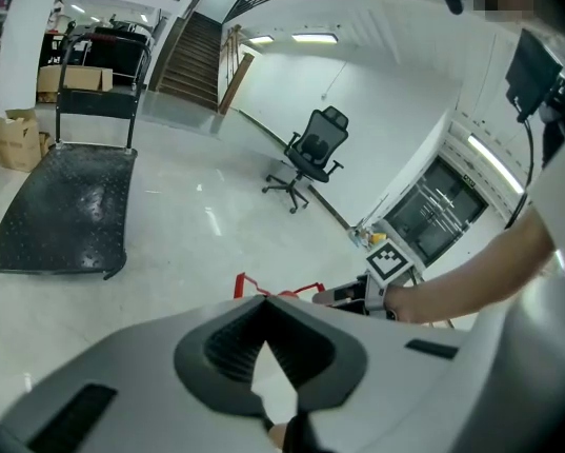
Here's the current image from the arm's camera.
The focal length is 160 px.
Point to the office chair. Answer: (x=315, y=155)
